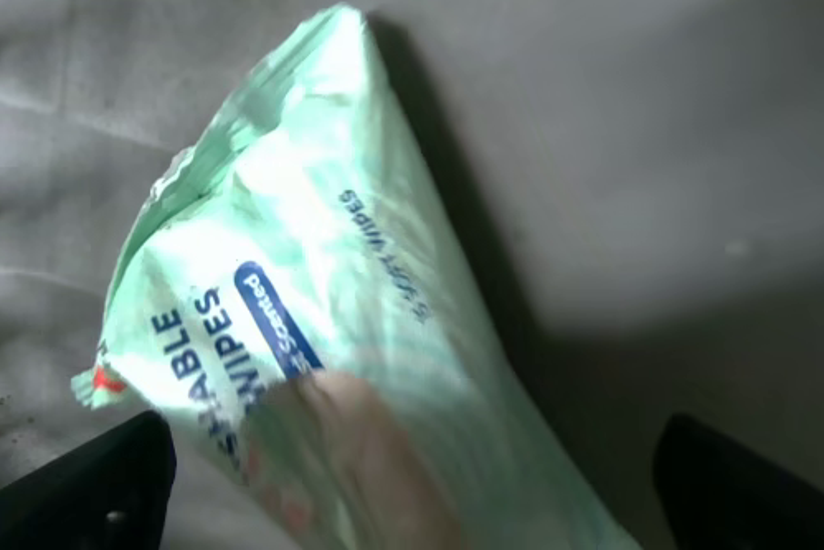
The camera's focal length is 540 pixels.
**What offset, measured in the gripper's frame, separates the fingertips from the pale green packet?
A) left by 0.016m, down by 0.036m, back by 0.003m B) left by 0.016m, up by 0.036m, back by 0.003m**
B) left by 0.016m, up by 0.036m, back by 0.003m

